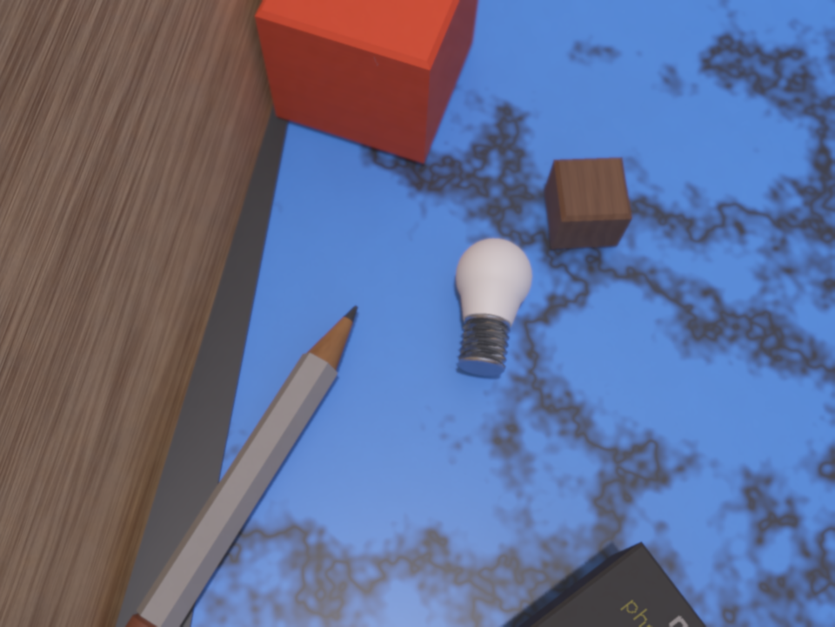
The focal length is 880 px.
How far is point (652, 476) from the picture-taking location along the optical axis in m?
0.214

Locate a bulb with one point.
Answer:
(490, 302)

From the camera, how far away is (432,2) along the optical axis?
8.21 inches

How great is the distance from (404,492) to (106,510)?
0.225 ft

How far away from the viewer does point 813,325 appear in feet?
0.754

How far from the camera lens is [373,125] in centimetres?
23.3

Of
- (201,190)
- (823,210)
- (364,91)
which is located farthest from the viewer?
(823,210)

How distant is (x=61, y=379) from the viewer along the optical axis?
14.5cm

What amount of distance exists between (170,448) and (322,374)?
4.1 centimetres

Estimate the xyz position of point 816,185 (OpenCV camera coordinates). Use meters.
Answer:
(0.111, -0.035, 0.245)

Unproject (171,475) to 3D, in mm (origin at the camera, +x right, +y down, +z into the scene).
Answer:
(-59, 39, 210)

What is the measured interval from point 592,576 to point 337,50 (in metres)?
0.132

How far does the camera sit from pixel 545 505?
21.1 cm

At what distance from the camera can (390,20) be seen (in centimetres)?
20.6

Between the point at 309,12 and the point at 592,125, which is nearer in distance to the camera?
the point at 309,12

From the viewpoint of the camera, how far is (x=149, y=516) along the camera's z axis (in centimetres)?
20.6

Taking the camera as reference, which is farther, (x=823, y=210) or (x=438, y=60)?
(x=823, y=210)

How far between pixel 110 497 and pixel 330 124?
115mm
